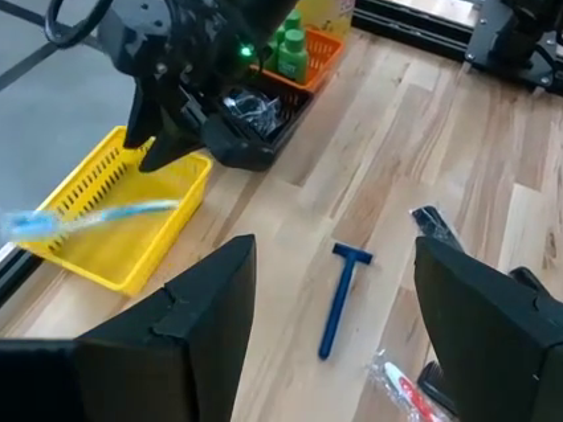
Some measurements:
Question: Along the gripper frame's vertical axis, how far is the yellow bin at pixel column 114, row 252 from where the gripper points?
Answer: down: 14.6 cm

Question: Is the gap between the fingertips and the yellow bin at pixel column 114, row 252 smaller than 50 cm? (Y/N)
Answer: Y

